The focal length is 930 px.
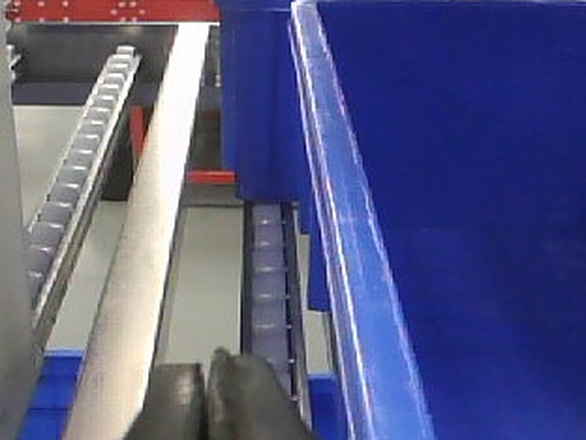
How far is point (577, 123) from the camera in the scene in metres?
0.643

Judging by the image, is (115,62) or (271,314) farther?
(115,62)

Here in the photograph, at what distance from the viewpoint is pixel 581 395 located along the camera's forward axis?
0.522m

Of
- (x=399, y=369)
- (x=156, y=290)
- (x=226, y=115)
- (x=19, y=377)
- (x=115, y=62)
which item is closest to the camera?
(x=399, y=369)

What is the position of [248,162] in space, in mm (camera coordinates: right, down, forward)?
(-33, -43, 699)

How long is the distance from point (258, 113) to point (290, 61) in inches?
1.88

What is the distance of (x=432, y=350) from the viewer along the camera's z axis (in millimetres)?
570

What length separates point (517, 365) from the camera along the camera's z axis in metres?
0.550

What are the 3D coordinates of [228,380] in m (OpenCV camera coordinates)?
(-0.008, 0.019, 0.111)

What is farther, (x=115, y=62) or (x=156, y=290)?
(x=115, y=62)

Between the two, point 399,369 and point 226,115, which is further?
point 226,115

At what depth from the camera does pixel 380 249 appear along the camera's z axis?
262 millimetres

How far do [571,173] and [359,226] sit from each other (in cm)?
43.0

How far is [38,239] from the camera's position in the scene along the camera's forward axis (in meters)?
0.680

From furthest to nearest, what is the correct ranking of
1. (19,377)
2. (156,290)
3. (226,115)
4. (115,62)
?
(115,62)
(226,115)
(156,290)
(19,377)

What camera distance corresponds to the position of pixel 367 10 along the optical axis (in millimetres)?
602

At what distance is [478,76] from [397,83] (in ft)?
0.172

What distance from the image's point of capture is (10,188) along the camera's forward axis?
0.456 metres

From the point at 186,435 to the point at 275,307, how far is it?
0.547 m

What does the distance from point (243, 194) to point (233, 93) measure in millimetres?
81

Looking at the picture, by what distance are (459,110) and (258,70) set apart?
0.145 metres

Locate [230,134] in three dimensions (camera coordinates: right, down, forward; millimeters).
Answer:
(-48, -66, 708)

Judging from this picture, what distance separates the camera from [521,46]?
0.618m
